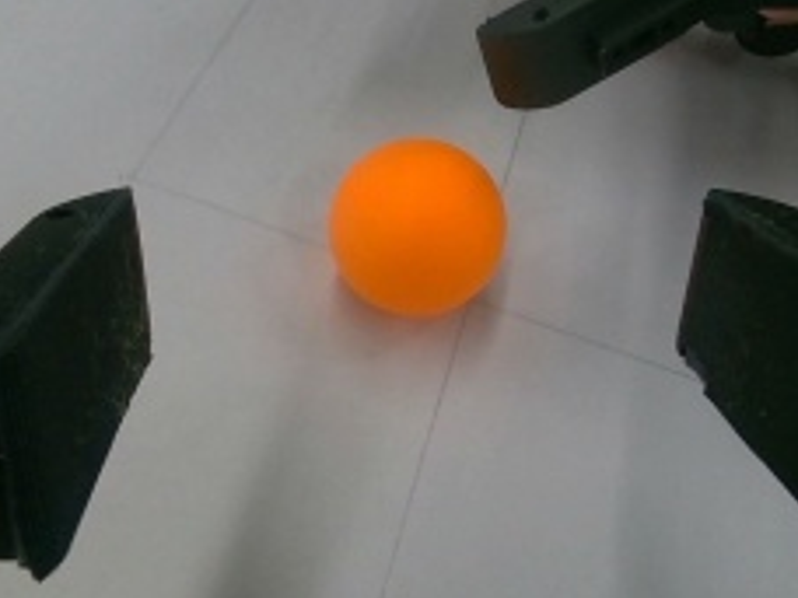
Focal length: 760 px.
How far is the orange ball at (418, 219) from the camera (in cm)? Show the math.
True size ≈ 3.8 cm
Opposite edges: (418, 141), (418, 316)
Size in pixels = 316 - 141 = 175 px
Depth = focal length * true size / size in pixels = 760 * 3.8 / 175 = 16.5 cm
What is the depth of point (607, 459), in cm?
17.3
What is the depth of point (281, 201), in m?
0.199
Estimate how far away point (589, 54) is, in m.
0.150
